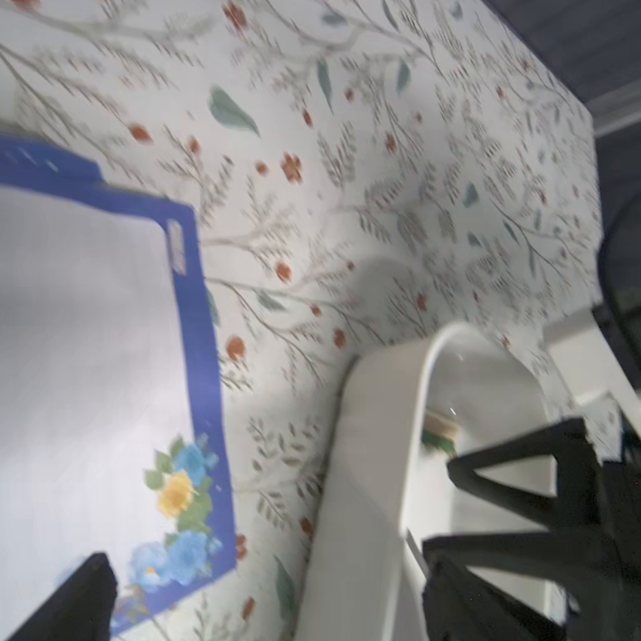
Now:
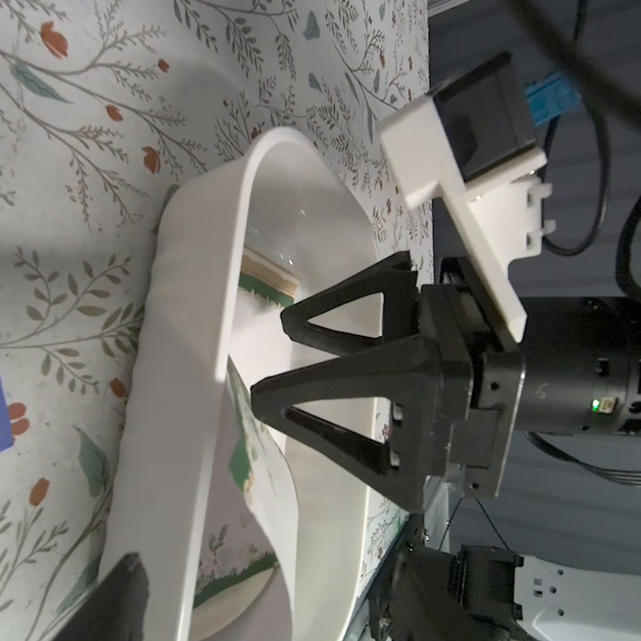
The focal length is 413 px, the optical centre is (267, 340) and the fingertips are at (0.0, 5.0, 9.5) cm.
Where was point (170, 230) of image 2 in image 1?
[353, 396]
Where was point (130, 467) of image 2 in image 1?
[315, 599]
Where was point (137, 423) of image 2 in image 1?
[322, 560]
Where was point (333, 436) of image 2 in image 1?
[507, 606]
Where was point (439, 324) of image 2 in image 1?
[617, 519]
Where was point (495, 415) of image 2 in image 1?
out of view
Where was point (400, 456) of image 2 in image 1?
out of view
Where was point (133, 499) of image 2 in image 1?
[318, 629]
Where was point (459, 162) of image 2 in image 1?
[629, 376]
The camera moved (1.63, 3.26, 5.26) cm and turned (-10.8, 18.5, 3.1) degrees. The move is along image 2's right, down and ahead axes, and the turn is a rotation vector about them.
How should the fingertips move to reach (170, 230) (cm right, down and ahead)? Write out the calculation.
Match in image 1: (353, 396)
Lens distortion: small, but non-square pixels can throw off triangulation
Depth by eye ≈ 18.7 cm
Right of the camera ≈ -4.4 cm
Down from the camera ≈ -4.6 cm
Offset = (right, down, depth) - fingertips = (-4.4, -4.6, 18.7) - (0.0, 5.0, 9.5) = (-4.4, -9.6, 9.2) cm
Between the fingers? no
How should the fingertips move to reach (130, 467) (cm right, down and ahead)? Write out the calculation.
Match in image 1: (315, 599)
Lens distortion: small
Without the rotation = (315, 599) rotated by (10.8, -18.5, -3.1) degrees = (193, 503)
Shift in x = 193 - 130 = 63 px
Pixels from centre = 193 - 267 = -74 px
Depth = (focal length × move right - pixels from centre × move ahead) / shift = (413 × 1.63 - (-74) × 5.26) / 63 = (673.19 - (-389.24)) / 63 = 1062.43 / 63 = 16.9 cm
Right of the camera ≈ -5.6 cm
Down from the camera ≈ 4.9 cm
Offset = (right, down, depth) - fingertips = (-5.6, 4.9, 16.9) - (0.0, 5.0, 9.5) = (-5.6, -0.1, 7.4) cm
Between the fingers? no
